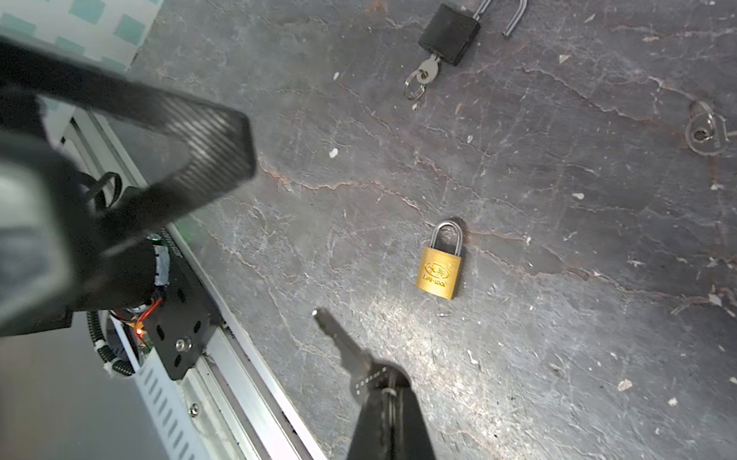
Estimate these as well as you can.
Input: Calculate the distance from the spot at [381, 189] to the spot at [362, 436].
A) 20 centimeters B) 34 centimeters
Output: A
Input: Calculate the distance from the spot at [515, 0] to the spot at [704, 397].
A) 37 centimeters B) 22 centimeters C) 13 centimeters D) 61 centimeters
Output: B
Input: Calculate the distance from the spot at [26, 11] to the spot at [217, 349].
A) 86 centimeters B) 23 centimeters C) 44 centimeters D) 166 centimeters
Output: C
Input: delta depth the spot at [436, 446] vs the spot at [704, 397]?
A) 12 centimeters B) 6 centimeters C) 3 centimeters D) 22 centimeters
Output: B
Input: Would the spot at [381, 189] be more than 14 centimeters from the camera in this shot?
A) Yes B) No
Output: A
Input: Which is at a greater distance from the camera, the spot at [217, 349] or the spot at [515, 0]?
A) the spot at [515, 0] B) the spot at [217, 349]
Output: B
